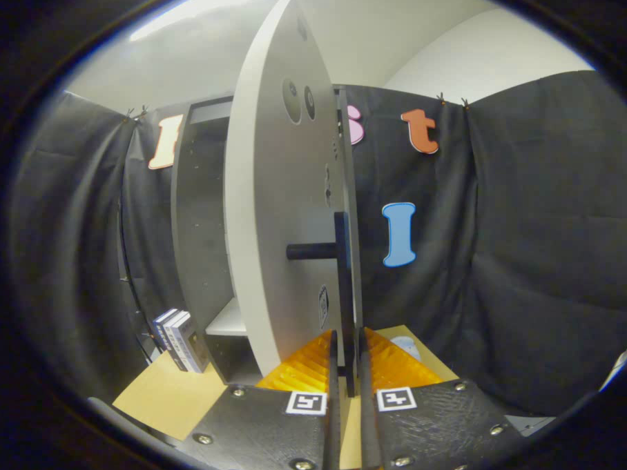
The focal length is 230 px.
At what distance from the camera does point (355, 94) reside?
2.717 ft

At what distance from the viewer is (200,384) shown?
548mm

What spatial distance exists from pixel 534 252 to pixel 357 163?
0.862 meters

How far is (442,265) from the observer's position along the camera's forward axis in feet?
3.085

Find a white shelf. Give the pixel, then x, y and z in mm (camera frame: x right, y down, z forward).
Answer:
(228, 320), at (-219, 240, 503)

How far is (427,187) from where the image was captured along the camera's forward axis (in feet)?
2.941

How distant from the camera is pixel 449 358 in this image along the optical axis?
3.383 ft

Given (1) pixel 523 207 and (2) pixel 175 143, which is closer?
(1) pixel 523 207

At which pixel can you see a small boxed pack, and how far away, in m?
(180,339), 0.586 m

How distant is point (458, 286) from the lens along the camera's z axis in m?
0.965

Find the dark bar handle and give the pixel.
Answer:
(344, 290)

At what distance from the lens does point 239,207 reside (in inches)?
4.06

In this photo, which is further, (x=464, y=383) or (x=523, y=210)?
(x=523, y=210)

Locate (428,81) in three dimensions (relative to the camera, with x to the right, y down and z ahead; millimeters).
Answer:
(843, -1442, 1227)

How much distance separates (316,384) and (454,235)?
107.7cm

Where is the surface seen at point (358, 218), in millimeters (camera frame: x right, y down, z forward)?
(179, -77, 891)

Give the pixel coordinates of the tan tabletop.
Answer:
(171, 397)

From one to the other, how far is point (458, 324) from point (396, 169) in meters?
1.028

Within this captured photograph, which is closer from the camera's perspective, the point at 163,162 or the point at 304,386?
the point at 304,386

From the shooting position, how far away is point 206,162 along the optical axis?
55.7cm

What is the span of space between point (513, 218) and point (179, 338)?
140.2 centimetres
